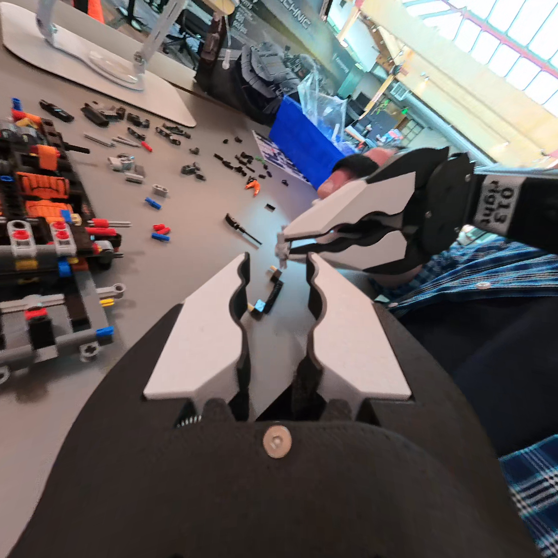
Input: Pixel (291, 380) — depth, in metres? Answer in a sentence.
Output: The z-distance from the camera to pixel (291, 380) is 0.211 m.
Input: Give me the range from the camera to pixel (281, 221). I need it in metres. Answer in a sentence.
Output: From where the picture was taken, pixel (281, 221) is about 0.387 m away.
Input: Tell me how far into the scene pixel (263, 70) sits, measured from the camera. I need it in metres. Answer in a sentence.
Output: Seen from the camera, pixel (263, 70) lies at a depth of 0.588 m.
Input: farther from camera: pixel (316, 224) or pixel (189, 20)? Answer in a sentence.
Output: Given pixel (316, 224) and pixel (189, 20), the farther one from the lens is pixel (189, 20).
Input: So how far away from us is pixel (542, 106) in this picture, in metres? Answer in a sentence.
Output: Seen from the camera, pixel (542, 106) lies at a depth of 4.214 m.
Input: distance from pixel (189, 20) to pixel (281, 221), in metres? Answer in a sentence.
Output: The straight-line distance between pixel (189, 20) and pixel (281, 221) is 4.488 m.
